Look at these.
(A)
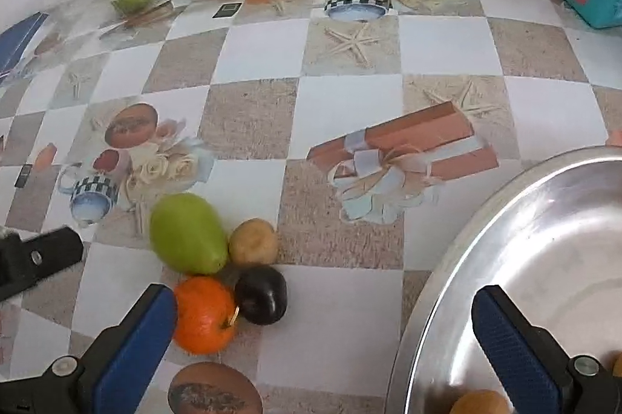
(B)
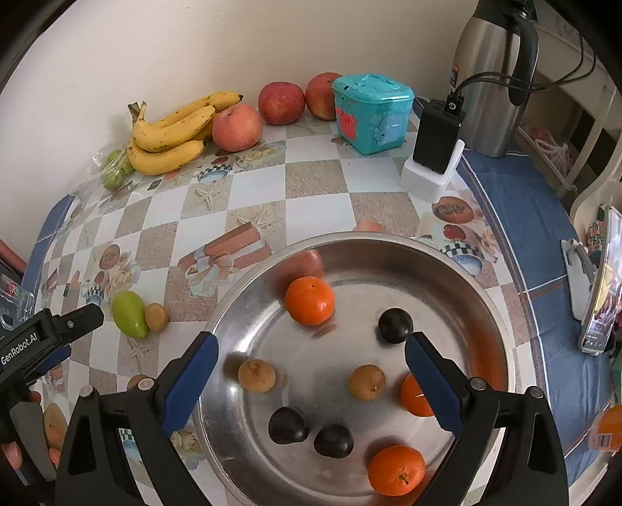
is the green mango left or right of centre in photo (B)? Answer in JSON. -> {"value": "left"}
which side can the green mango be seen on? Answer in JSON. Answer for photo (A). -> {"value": "left"}
